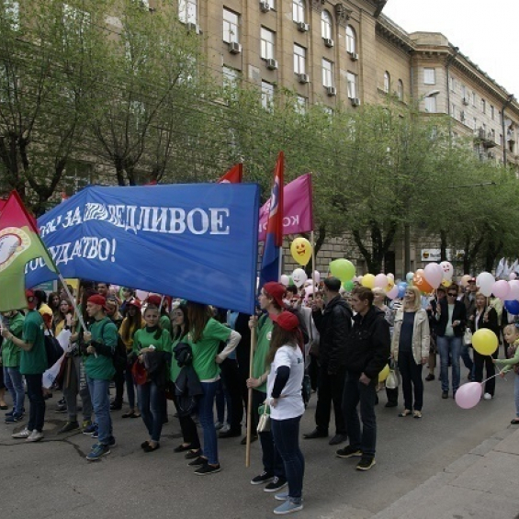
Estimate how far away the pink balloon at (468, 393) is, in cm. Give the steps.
Endpoints: (454, 395), (481, 395)
True size ≈ 27.1 cm
Size in the image = 481 - 454 = 27 px
Focal length ≈ 590 px
Distance from the camera = focal length · true size / size in the image = 590 · 27.1 / 27 = 592.2 cm
